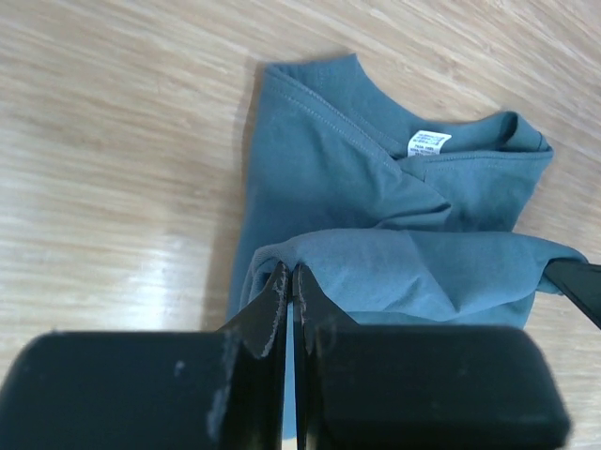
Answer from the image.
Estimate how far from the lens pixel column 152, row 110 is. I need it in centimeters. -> about 19.0 cm
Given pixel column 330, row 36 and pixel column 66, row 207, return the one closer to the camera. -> pixel column 66, row 207
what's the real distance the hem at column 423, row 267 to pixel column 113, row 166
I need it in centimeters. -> about 17.1 cm
